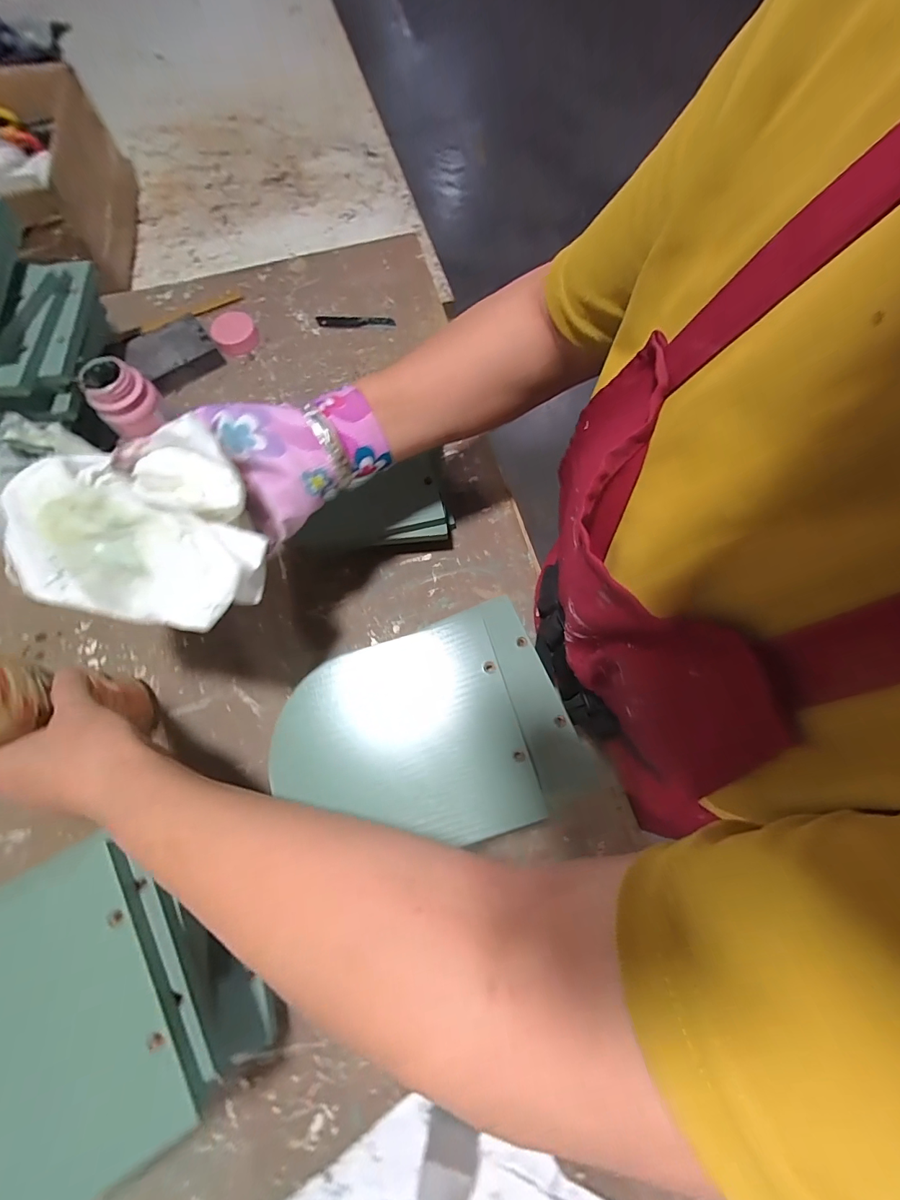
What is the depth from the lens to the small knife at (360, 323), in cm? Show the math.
Edges: (315, 322), (395, 322)
Physical size across the line of sight: about 9.9 cm
Apparent size = 395 - 315 = 80 px
Focal length: about 440 px
Depth = focal length * physical size / apparent size = 440 * 9.9 / 80 = 54.5 cm
